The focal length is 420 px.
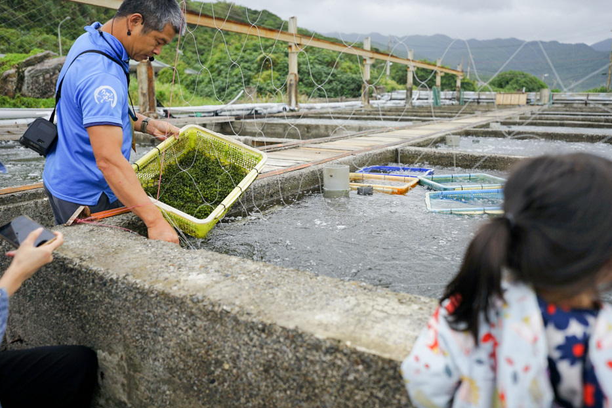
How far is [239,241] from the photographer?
8.71 ft

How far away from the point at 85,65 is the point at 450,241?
2.13 metres

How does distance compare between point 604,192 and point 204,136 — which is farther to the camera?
point 204,136

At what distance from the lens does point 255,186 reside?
323 centimetres

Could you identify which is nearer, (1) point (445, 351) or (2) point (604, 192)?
(2) point (604, 192)

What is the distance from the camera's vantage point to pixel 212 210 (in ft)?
8.17

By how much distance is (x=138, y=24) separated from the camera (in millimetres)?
1876

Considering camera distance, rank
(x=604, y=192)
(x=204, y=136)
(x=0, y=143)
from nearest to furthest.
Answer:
(x=604, y=192) < (x=204, y=136) < (x=0, y=143)

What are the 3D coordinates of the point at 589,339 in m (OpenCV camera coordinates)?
(0.47, 0.22, 0.70)

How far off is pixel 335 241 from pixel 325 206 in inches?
30.9

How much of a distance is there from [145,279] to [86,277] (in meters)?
0.27

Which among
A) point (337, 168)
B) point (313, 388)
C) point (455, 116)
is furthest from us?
point (455, 116)

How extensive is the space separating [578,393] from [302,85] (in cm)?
1870

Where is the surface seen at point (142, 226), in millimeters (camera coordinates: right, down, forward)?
(-869, 116, 2308)

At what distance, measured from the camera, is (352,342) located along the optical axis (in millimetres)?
1053

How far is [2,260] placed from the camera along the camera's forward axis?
90.2 inches

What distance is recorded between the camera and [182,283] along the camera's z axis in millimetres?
1402

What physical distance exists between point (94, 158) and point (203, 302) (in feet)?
3.75

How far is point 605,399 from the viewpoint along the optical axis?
661mm

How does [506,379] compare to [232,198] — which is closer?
[506,379]

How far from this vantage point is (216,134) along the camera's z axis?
112 inches

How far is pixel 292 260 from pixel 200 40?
14636mm

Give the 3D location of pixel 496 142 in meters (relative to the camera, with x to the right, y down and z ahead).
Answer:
(3.09, -1.01, 6.72)
